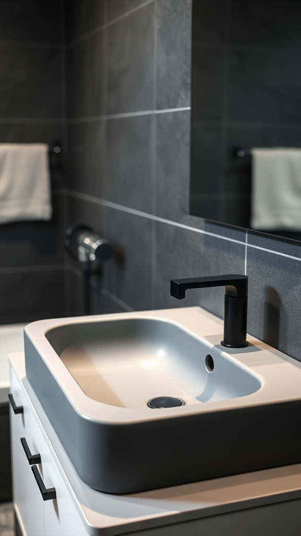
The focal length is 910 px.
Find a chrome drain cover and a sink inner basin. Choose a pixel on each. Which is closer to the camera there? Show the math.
Chrome drain cover: pixel (165, 402), depth ≈ 160.0 cm
Sink inner basin: pixel (147, 363), depth ≈ 176.9 cm
Depths: 160.0 < 176.9
Closer: chrome drain cover
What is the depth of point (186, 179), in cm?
193.0
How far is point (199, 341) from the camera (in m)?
1.673
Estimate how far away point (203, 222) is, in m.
1.868
